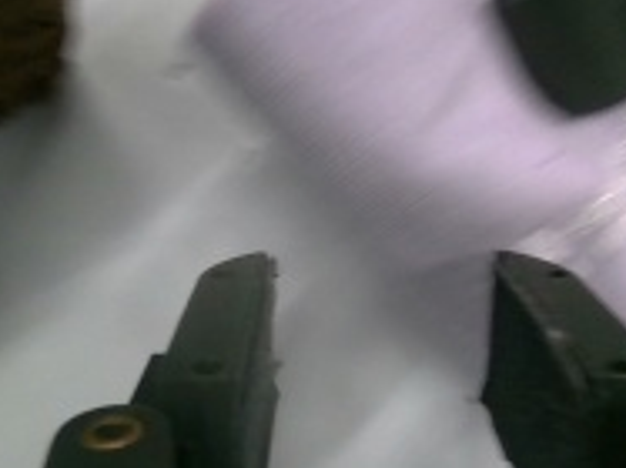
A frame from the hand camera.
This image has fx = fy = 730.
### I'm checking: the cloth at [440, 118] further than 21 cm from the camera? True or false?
False.

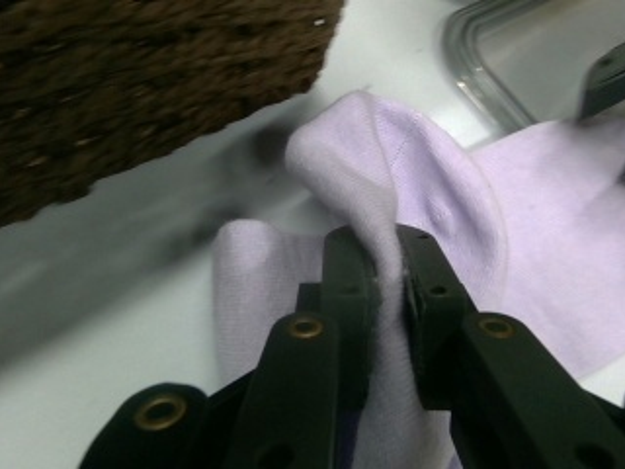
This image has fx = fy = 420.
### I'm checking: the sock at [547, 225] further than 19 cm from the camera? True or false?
False.

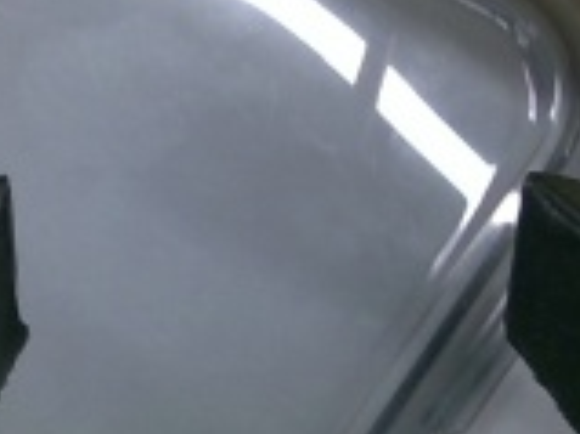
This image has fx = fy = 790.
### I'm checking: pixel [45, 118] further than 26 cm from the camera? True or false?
False.

